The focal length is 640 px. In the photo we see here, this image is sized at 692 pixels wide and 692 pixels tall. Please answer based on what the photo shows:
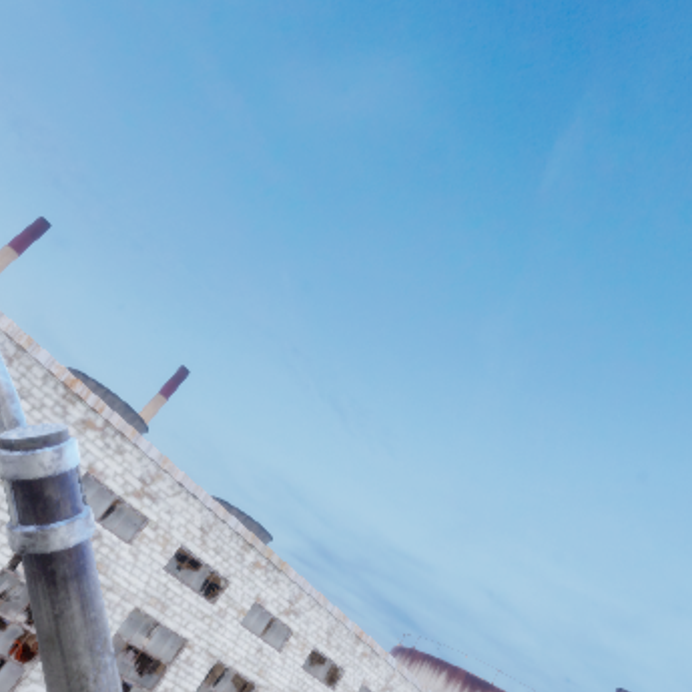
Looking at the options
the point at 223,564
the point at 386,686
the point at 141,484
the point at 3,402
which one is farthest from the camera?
the point at 386,686

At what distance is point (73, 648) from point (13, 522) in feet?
1.77

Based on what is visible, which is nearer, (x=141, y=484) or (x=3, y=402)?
(x=3, y=402)

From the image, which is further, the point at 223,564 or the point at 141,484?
the point at 223,564

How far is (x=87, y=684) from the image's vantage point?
2.49 m

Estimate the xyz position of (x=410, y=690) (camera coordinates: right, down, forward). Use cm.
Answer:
(358, 1898, 3264)

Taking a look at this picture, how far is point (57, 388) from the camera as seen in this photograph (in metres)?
20.3

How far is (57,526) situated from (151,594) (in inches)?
878

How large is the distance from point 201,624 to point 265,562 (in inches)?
134

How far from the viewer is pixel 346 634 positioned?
95.4 ft

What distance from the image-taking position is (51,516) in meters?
2.42

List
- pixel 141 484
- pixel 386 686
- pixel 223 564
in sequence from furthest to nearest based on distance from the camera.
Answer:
pixel 386 686 > pixel 223 564 > pixel 141 484

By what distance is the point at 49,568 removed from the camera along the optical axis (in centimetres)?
242

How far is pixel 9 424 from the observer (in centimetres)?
258

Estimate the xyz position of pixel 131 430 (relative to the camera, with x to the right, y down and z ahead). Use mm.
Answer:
(-6870, 2987, 21623)

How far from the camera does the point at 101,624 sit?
8.36 ft

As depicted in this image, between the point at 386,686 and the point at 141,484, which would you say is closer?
the point at 141,484

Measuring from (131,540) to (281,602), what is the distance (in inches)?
301

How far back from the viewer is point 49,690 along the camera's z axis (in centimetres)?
251

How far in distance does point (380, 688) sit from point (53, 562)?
33281 mm

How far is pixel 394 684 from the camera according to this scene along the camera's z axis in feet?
104

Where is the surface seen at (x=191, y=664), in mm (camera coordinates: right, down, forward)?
(-5698, 12155, 23458)

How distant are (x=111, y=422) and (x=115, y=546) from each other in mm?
4233
